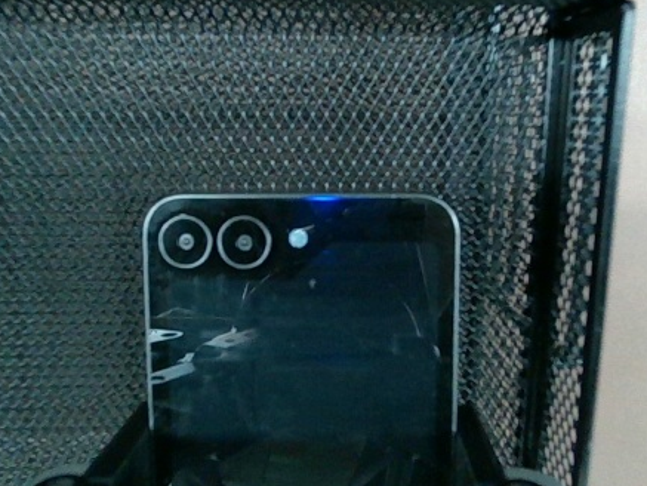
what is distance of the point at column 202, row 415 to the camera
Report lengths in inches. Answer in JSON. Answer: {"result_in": 5.5}
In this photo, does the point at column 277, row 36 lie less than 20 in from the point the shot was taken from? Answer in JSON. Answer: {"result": true}
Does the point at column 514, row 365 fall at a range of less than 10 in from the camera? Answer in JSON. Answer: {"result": true}
